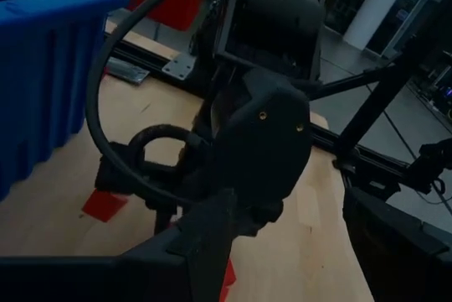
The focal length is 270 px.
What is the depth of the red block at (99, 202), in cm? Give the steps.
Real span ≈ 3.4 cm
Opposite edges: (89, 197), (117, 211)
Span in the image = sqrt((117 - 89)^2 + (211 - 197)^2) = 31 px
Depth = focal length * real span / span in the image = 270 * 3.4 / 31 = 29.6 cm
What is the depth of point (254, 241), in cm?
37.2
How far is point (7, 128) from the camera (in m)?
0.23
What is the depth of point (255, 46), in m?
0.20
